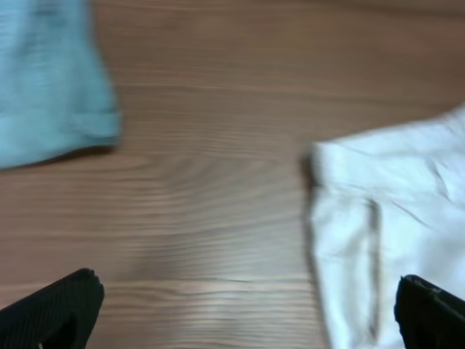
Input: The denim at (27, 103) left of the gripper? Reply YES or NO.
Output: YES
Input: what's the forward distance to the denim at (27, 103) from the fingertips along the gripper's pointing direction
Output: 8.5 in more.
